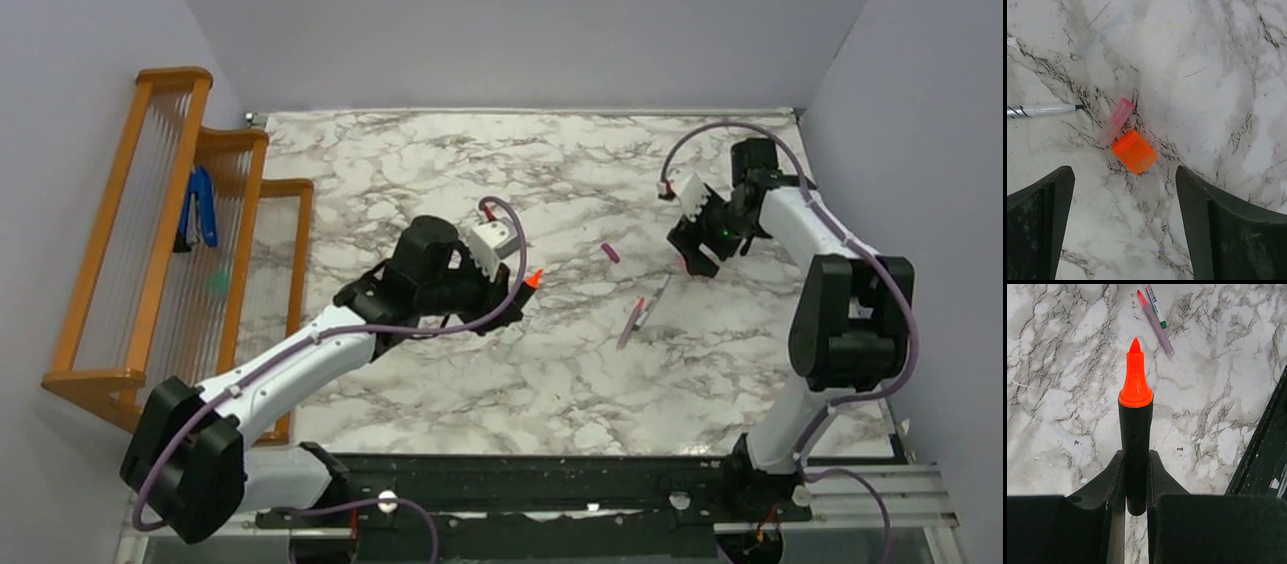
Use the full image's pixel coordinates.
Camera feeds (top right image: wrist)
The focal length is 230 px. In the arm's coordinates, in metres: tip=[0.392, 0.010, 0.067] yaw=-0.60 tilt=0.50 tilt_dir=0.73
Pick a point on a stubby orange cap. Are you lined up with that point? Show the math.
Stubby orange cap: at (1134, 151)
Where the gripper would land: (1118, 147)
Gap right in the picture ≈ 0.013 m
Gap up in the picture ≈ -0.005 m
Picture right, in the arm's axes = (cos(yaw), sin(yaw)) = (cos(-0.60), sin(-0.60)) = (0.825, -0.565)
Picture up, in the arm's axes = (-sin(yaw), cos(yaw)) = (0.565, 0.825)
Move = gap right * picture right + gap up * picture up = 0.013 * (0.825, -0.565) + (-0.005) * (0.565, 0.825) = (0.008, -0.011) m
New position = tip + move = (0.392, 0.010) + (0.008, -0.011) = (0.400, -0.001) m
Length of the move = sqrt(0.008^2 + (-0.011)^2) = 0.014 m
Lined up (within 0.02 m)? 0.014 < 0.02, so yes
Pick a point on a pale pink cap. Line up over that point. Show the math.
Pale pink cap: at (1116, 121)
Where the gripper would land: (1118, 147)
Gap right in the picture ≈ -0.001 m
Gap up in the picture ≈ 0.019 m
Picture right, in the arm's axes = (cos(yaw), sin(yaw)) = (cos(-0.60), sin(-0.60)) = (0.825, -0.565)
Picture up, in the arm's axes = (-sin(yaw), cos(yaw)) = (0.565, 0.825)
Move = gap right * picture right + gap up * picture up = -0.001 * (0.825, -0.565) + 0.019 * (0.565, 0.825) = (0.010, 0.016) m
New position = tip + move = (0.392, 0.010) + (0.010, 0.016) = (0.402, 0.026) m
Length of the move = sqrt(0.010^2 + 0.016^2) = 0.019 m
Already lined up (within 0.02 m)? 0.019 < 0.02, so yes
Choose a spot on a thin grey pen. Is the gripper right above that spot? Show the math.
Thin grey pen: at (1008, 111)
Where the gripper would land: (1118, 147)
Gap right in the picture ≈ -0.079 m
Gap up in the picture ≈ 0.033 m
Picture right, in the arm's axes = (cos(yaw), sin(yaw)) = (cos(-0.60), sin(-0.60)) = (0.825, -0.565)
Picture up, in the arm's axes = (-sin(yaw), cos(yaw)) = (0.565, 0.825)
Move = gap right * picture right + gap up * picture up = -0.079 * (0.825, -0.565) + 0.033 * (0.565, 0.825) = (-0.047, 0.072) m
New position = tip + move = (0.392, 0.010) + (-0.047, 0.072) = (0.345, 0.082) m
Length of the move = sqrt((-0.047)^2 + 0.072^2) = 0.086 m
Lined up (within 0.02 m)? 0.086 >= 0.02, so no
